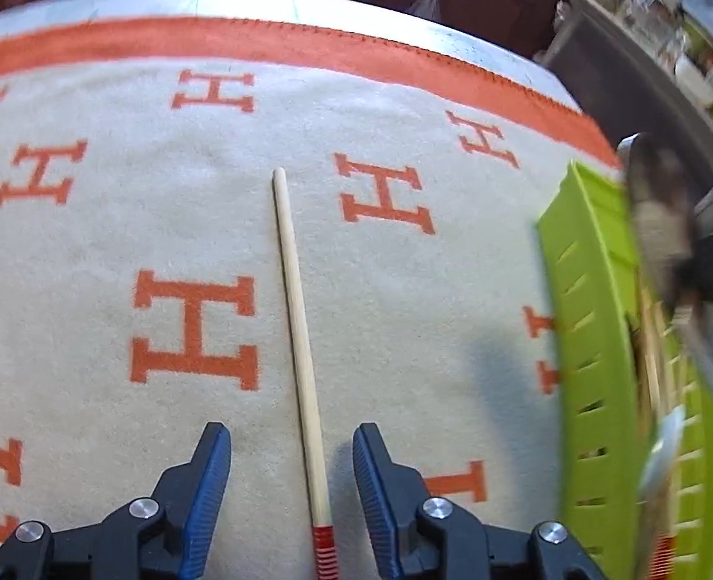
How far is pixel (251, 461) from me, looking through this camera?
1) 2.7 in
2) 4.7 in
2) 4.7 in
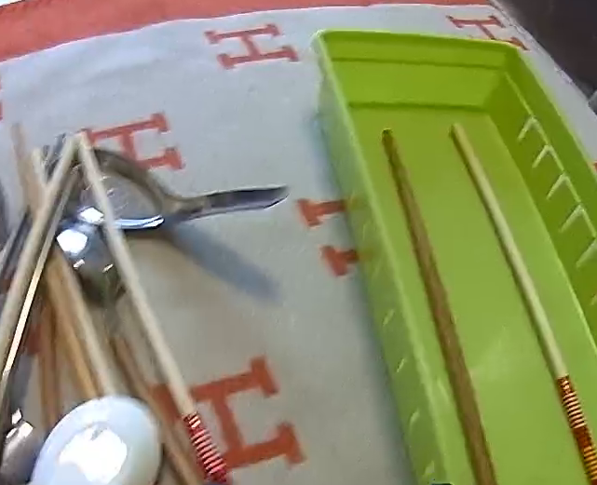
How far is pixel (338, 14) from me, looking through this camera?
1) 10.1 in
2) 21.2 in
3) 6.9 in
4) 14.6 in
4) 14.6 in
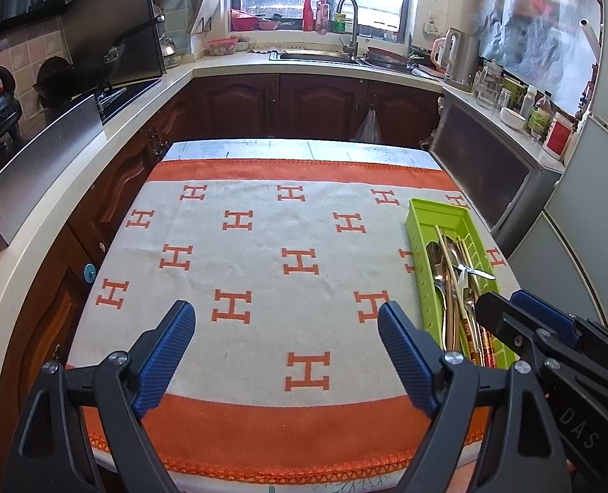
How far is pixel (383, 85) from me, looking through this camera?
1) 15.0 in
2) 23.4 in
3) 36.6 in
3) 36.6 in
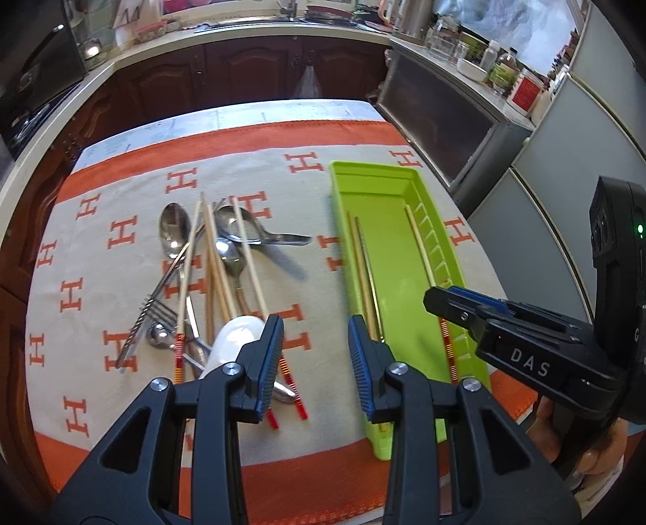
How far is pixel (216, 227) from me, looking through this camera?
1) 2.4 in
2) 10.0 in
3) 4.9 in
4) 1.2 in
2) 10.0 in
